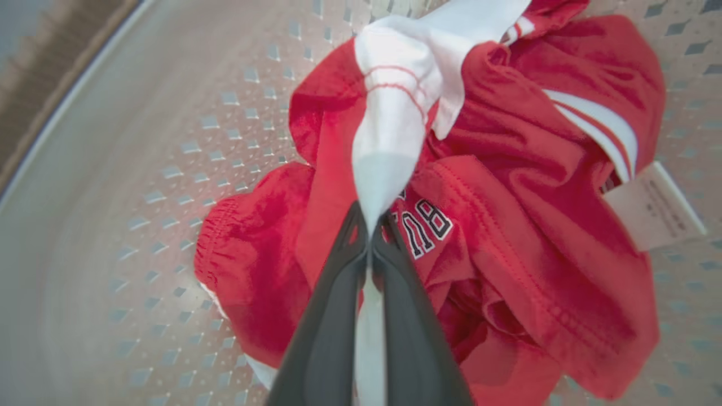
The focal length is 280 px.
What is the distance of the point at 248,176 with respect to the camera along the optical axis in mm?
145

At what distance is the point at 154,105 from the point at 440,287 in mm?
141

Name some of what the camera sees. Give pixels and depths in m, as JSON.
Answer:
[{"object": "unreadable tag", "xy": [654, 205], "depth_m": 0.092}, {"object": "basket", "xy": [141, 168], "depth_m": 0.094}]

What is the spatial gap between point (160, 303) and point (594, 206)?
0.196 meters

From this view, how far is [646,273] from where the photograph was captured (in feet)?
0.335

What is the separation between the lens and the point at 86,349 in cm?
9.1

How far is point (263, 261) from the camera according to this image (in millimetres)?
142

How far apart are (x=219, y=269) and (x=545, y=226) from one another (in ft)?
0.509

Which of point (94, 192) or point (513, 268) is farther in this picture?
point (513, 268)

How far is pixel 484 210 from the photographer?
127 mm

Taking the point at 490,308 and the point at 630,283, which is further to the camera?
the point at 490,308

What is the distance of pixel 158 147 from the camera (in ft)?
0.309

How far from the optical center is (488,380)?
13.2 centimetres

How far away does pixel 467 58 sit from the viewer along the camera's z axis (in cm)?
11.6

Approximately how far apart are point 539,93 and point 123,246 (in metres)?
0.181

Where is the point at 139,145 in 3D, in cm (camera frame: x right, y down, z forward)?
(-7.3, -1.6, 8.8)

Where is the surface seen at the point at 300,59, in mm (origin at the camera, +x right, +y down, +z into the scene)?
(-26, -58, 119)

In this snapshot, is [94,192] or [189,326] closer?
[94,192]
